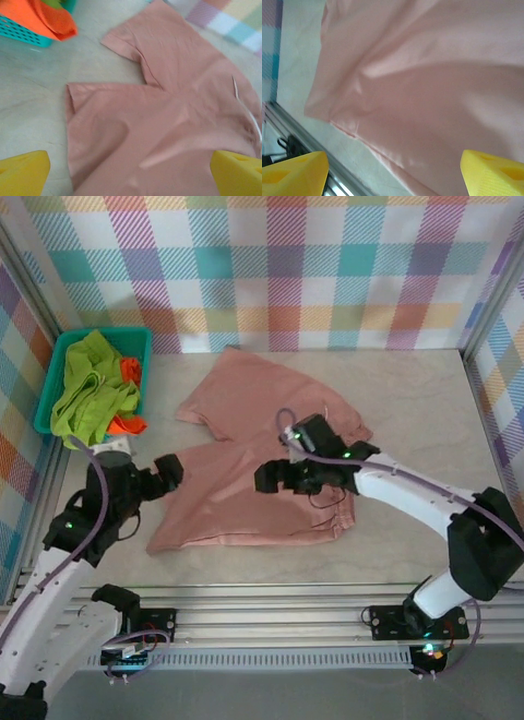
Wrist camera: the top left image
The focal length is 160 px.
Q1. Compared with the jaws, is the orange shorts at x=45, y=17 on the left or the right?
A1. Left

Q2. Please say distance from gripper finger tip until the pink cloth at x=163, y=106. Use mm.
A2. 292 millimeters

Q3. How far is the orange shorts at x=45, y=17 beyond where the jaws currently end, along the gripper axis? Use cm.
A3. 13.9 centimeters

